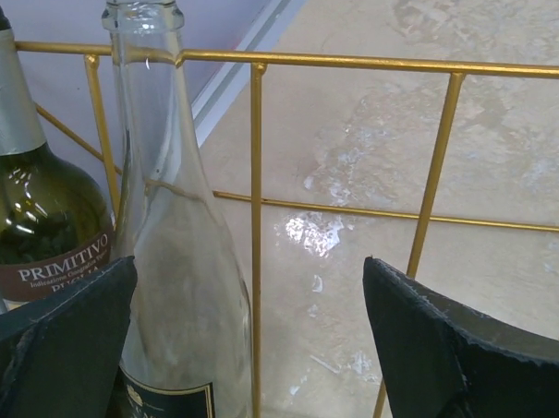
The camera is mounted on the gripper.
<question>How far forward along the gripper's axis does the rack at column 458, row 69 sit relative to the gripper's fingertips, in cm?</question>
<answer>6.2</answer>
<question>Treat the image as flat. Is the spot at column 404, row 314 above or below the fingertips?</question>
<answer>below</answer>
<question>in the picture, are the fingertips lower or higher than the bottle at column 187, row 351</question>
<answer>higher</answer>
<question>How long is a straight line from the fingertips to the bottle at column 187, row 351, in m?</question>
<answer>0.088</answer>
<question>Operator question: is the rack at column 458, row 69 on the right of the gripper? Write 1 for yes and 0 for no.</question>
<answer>1</answer>
